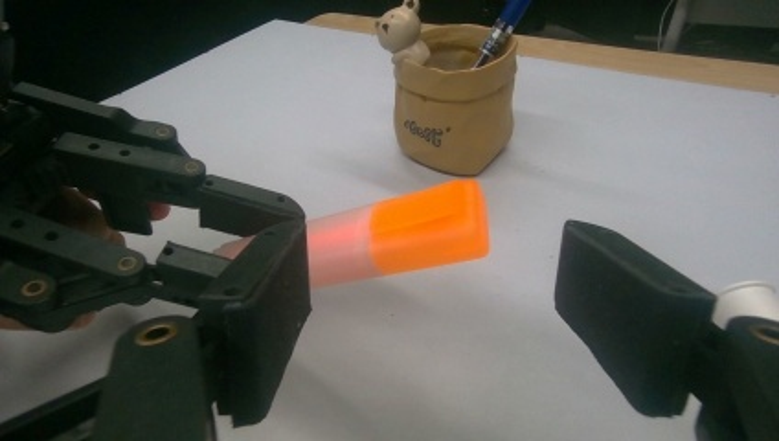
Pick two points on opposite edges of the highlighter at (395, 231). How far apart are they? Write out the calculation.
Physical span ≈ 2.5 cm
Opposite edges: (389, 198), (403, 270)
Apparent span = sqrt((403 - 389)^2 + (270 - 198)^2) = 73 px
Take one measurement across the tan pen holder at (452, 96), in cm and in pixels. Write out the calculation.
Physical span ≈ 10.2 cm
Opposite edges: (451, 173), (457, 26)
Apparent span = sqrt((457 - 451)^2 + (173 - 26)^2) = 147 px
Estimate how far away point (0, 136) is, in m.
0.130
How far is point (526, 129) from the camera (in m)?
0.309
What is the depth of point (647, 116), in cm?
30.0
